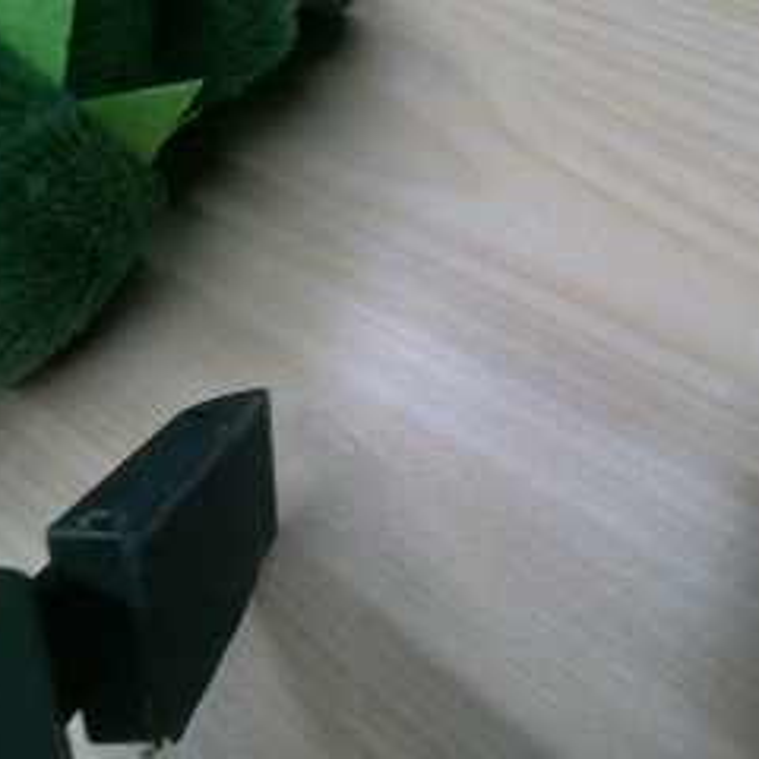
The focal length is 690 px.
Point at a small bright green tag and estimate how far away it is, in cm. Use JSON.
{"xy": [140, 115], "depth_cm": 10.9}
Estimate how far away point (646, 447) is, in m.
0.111
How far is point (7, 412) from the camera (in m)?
0.114
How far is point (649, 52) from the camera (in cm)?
15.9
